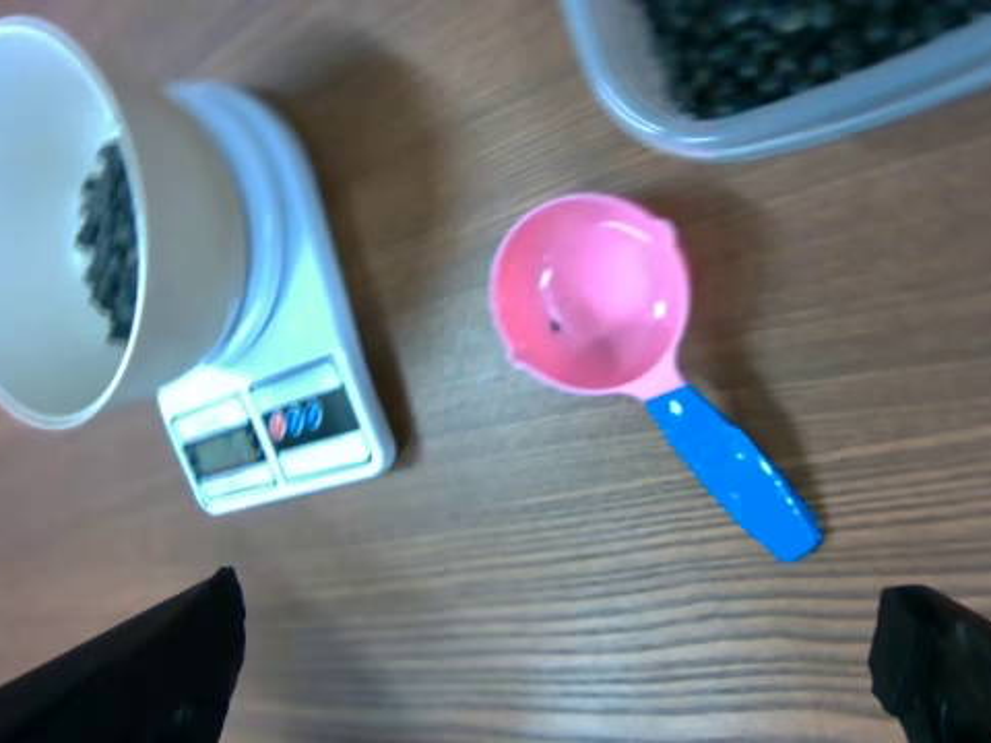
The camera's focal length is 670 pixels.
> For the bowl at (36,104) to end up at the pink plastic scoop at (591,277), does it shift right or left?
Right
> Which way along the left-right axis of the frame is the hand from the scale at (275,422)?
Right
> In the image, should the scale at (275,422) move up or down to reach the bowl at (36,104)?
Up
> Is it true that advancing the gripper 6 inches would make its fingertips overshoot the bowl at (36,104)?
Nope
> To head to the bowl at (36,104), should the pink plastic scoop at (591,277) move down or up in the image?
Up
